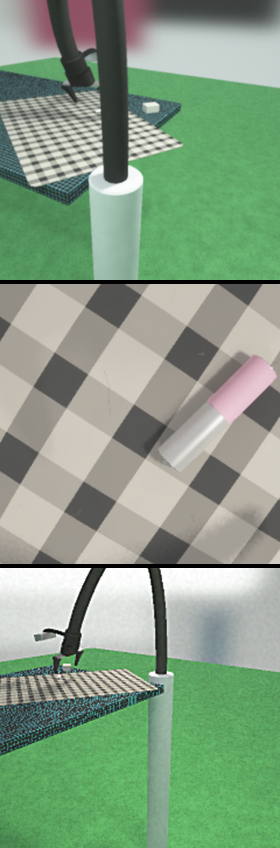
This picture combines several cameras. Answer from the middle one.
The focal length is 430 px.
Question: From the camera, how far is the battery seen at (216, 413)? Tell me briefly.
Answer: Roughly 12.9 cm from the viewpoint.

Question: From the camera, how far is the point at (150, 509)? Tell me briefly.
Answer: Roughly 14.3 cm from the viewpoint.

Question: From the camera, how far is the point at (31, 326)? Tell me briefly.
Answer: Roughly 13.3 cm from the viewpoint.

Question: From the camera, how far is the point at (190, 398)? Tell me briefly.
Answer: Roughly 13.8 cm from the viewpoint.

